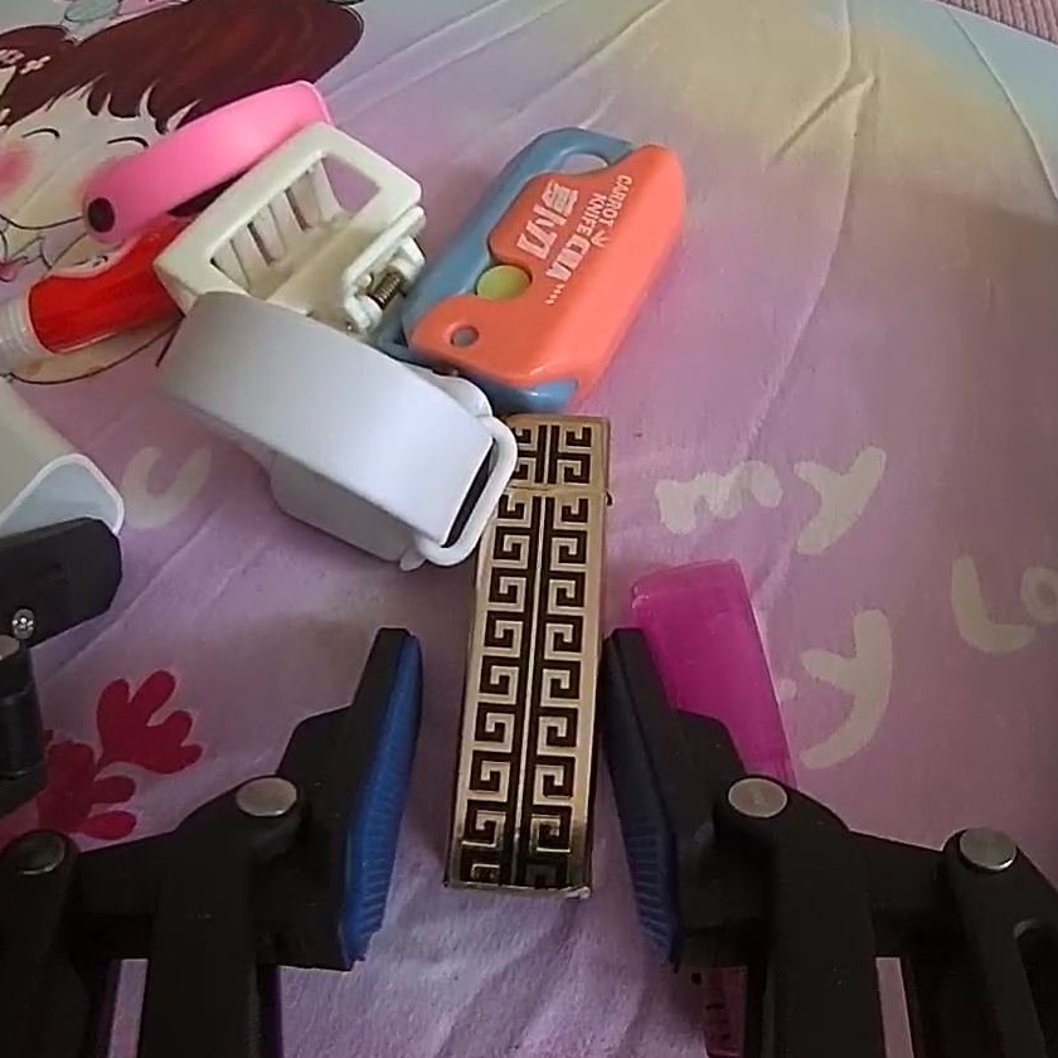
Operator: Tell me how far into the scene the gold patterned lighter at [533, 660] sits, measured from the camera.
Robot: Around 11.1 cm.
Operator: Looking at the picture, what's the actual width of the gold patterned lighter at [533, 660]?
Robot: Around 1.9 cm.
